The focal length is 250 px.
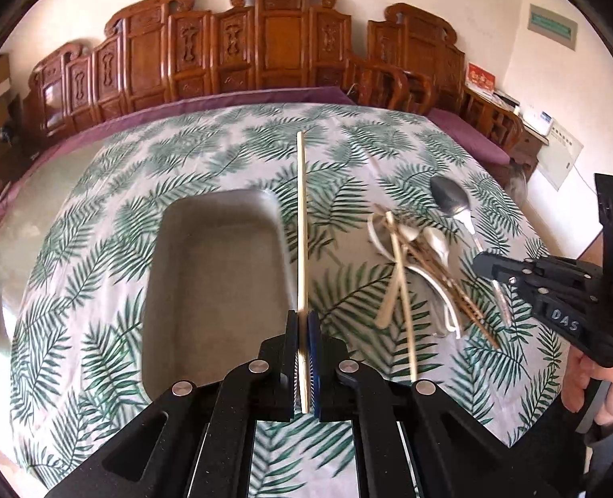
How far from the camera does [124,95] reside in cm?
83.7

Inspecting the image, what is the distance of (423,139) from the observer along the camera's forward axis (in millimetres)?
524

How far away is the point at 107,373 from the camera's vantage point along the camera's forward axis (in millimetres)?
159

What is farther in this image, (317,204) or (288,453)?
(317,204)

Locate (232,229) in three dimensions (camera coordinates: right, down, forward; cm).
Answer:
(-8.7, -2.3, 27.9)

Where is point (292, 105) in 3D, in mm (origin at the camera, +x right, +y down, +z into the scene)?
(-37, -381, 573)

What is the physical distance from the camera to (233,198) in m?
0.25

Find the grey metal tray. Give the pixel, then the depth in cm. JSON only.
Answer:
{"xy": [207, 273], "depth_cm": 24.2}

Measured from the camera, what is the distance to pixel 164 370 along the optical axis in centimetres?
15.7

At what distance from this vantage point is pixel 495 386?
178 mm

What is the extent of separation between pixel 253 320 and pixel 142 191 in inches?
11.30

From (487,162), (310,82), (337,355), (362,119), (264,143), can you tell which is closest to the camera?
(337,355)

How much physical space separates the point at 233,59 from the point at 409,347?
131.2cm

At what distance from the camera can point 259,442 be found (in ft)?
0.49

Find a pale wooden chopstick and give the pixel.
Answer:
(301, 224)

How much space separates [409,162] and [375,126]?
161 mm

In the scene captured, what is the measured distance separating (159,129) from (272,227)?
1.506 feet

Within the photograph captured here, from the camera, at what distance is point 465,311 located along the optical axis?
0.24 metres

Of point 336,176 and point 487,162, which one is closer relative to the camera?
point 336,176
